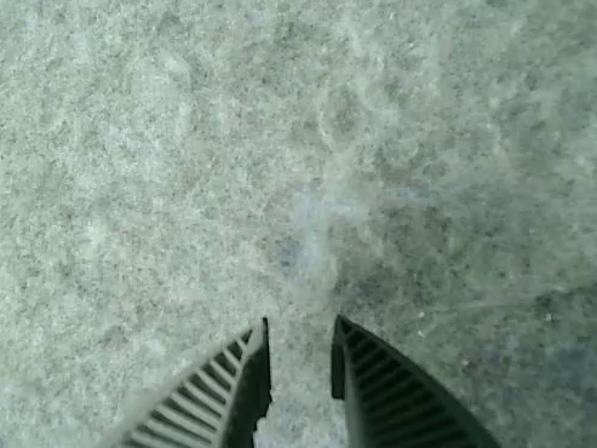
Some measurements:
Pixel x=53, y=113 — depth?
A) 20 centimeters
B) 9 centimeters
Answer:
A) 20 centimeters
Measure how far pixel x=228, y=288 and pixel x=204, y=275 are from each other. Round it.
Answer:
1 centimeter
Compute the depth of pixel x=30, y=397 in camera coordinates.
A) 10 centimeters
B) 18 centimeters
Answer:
B) 18 centimeters
